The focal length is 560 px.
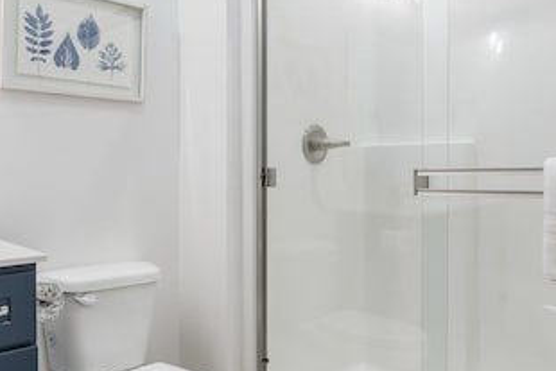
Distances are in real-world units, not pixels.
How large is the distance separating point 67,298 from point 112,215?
16.0 inches

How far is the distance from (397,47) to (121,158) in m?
1.08

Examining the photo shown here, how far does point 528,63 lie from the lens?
2.20m

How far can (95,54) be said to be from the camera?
1917 mm

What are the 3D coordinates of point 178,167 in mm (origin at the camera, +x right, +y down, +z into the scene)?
(-409, -73, 2243)

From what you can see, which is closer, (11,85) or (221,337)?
(11,85)

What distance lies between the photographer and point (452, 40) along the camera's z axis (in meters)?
2.09

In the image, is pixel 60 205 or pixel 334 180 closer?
pixel 60 205

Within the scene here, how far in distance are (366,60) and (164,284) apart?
1.16m

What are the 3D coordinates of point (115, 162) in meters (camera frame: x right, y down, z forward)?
(-0.60, -0.09, 2.01)

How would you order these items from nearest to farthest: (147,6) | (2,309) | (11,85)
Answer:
(2,309) < (11,85) < (147,6)

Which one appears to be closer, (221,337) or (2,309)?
(2,309)

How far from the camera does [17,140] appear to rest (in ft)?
5.64

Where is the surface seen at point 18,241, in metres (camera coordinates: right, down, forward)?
(-0.86, 0.19, 1.74)

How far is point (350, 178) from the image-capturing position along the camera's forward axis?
7.33ft

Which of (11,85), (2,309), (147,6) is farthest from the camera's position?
(147,6)

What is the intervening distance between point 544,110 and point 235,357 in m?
1.41

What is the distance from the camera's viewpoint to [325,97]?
2197mm

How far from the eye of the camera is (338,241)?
230cm

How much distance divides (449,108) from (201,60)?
897 millimetres

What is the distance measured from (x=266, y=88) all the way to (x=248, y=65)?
114 mm

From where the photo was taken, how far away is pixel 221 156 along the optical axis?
2099 mm

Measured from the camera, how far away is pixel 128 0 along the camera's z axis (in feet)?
6.58
